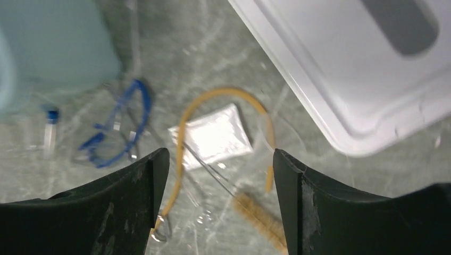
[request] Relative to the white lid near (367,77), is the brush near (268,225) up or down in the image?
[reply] down
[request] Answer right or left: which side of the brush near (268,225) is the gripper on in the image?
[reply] left
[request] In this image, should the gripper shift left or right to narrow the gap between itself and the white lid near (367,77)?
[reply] right
